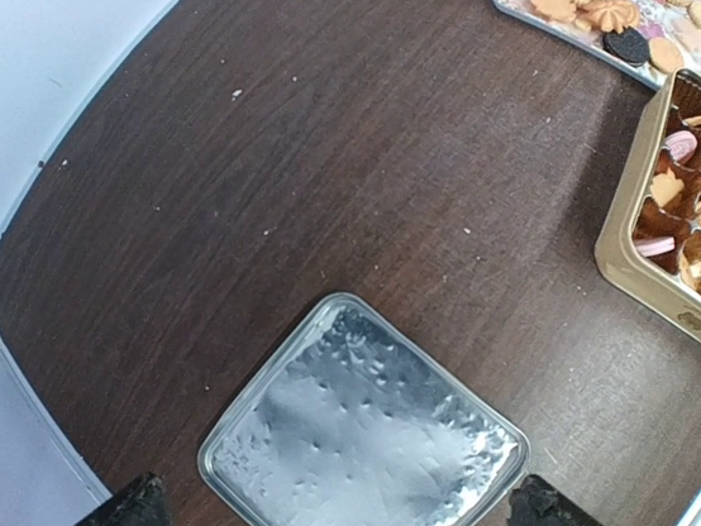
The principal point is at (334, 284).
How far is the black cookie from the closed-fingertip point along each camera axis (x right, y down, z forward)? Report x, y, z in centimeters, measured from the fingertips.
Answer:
26.0, -26.7, 18.2
